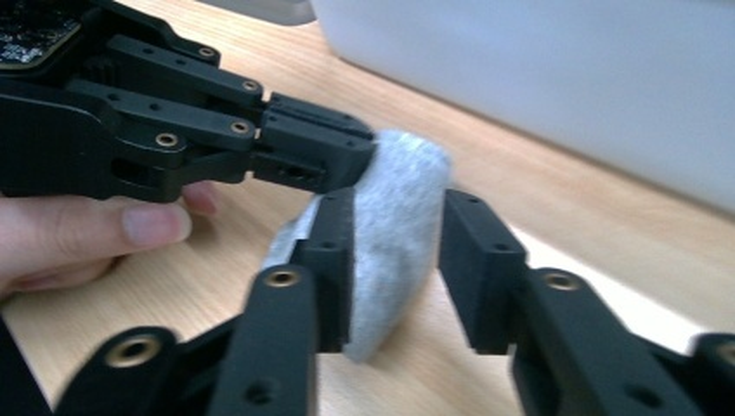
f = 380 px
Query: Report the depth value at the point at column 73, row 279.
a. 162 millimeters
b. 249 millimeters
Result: a
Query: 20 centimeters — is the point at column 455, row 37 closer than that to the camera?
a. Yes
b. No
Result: a
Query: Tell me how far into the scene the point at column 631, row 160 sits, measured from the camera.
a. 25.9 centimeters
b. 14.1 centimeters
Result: b
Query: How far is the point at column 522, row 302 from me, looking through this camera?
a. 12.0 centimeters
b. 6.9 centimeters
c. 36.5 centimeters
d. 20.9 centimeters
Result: b
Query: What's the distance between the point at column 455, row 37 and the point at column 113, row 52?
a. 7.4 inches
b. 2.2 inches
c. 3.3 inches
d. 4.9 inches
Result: d
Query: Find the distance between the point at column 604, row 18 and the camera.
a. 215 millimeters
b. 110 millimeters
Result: b
